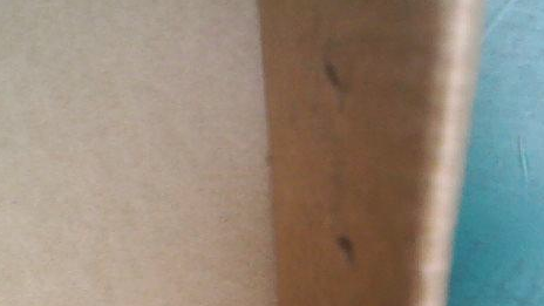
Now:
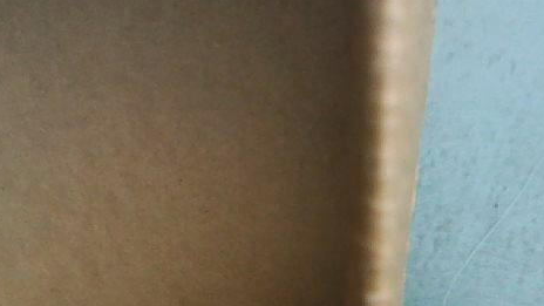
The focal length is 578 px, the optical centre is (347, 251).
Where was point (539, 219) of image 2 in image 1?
out of view
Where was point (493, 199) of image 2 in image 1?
out of view
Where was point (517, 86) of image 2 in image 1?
out of view
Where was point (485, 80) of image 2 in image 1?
out of view
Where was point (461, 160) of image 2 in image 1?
out of view
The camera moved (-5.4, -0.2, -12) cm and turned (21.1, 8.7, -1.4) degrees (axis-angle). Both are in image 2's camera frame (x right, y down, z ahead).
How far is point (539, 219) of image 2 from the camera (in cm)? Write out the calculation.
Same point in image 1: out of view, so can't triangulate
Depth ≈ 28.1 cm
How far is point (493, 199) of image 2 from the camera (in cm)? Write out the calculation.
Same point in image 1: out of view, so can't triangulate
Depth ≈ 28.2 cm
